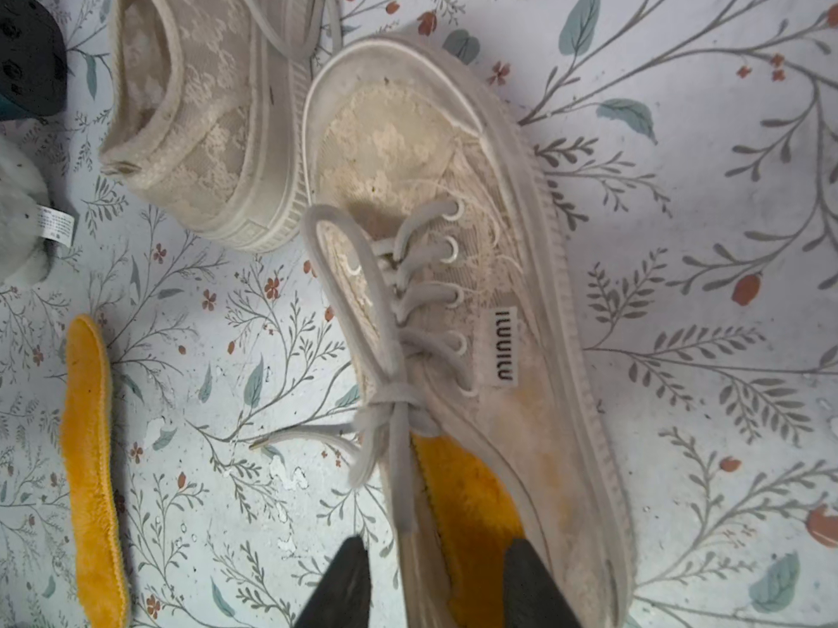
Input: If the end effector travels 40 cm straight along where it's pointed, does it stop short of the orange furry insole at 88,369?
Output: Nope.
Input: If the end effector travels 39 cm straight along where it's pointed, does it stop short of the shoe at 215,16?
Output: Nope.
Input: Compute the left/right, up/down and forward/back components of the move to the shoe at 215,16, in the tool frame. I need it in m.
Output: 0.102 to the left / 0.118 up / 0.165 forward
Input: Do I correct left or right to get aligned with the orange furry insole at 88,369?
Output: left
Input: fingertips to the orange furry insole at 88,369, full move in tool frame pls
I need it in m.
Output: 0.268 to the left / 0.087 down / 0.211 forward
